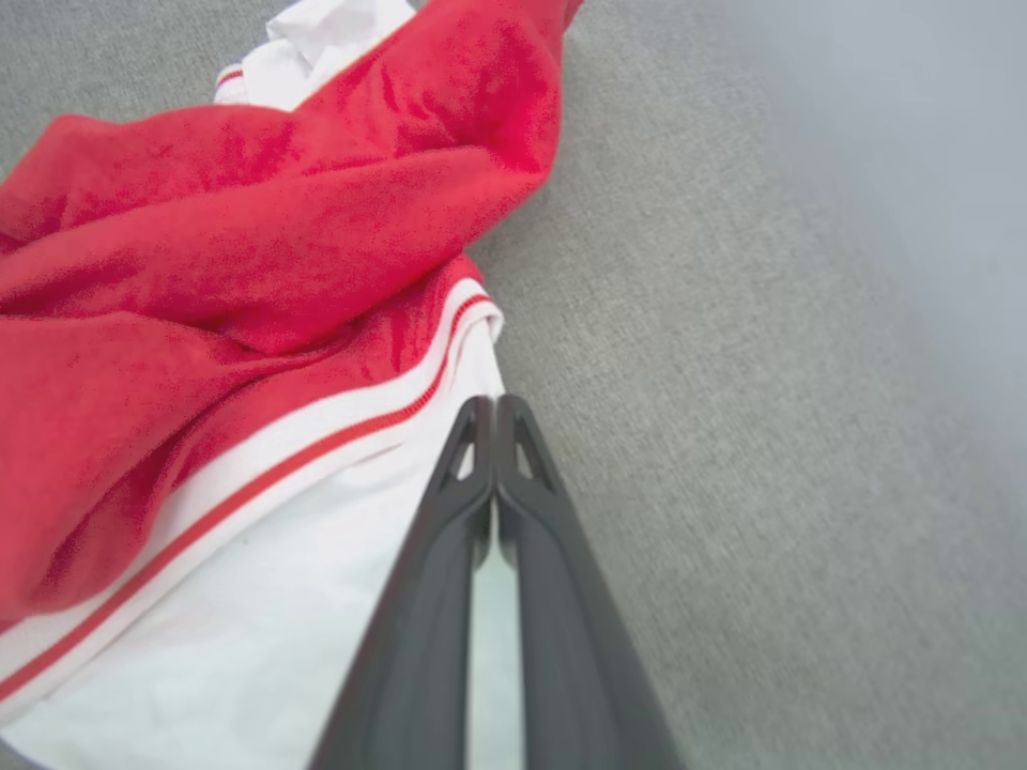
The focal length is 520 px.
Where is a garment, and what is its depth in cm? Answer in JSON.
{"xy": [202, 345], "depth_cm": 12.1}
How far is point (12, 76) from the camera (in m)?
0.167
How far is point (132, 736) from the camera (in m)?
0.113
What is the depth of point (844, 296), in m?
0.218
